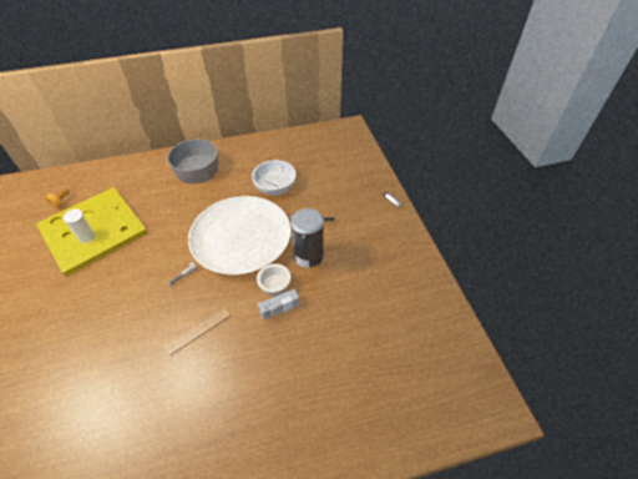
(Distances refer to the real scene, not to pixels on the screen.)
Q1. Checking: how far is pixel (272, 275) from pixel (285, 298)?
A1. 0.083 m.

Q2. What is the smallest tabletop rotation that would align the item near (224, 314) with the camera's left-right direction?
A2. 39°.

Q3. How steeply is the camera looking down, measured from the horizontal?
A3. 51°.

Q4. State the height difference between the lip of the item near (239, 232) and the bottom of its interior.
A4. 0.022 m.

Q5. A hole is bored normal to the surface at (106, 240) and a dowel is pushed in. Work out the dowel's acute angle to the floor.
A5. 89°.

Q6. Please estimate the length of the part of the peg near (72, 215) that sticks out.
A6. 0.069 m.

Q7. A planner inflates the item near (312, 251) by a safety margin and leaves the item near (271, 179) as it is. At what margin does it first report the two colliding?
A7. 0.159 m.

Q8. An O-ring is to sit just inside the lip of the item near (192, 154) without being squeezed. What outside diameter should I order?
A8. 0.121 m.

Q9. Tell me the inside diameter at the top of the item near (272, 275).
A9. 0.057 m.

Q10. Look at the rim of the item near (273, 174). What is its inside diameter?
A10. 0.101 m.

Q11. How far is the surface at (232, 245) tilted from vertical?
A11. 90°.

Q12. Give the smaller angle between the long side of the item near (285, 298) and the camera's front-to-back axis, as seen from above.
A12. 65°.

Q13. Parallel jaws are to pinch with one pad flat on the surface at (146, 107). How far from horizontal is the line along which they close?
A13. 0°.

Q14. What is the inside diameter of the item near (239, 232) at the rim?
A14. 0.220 m.

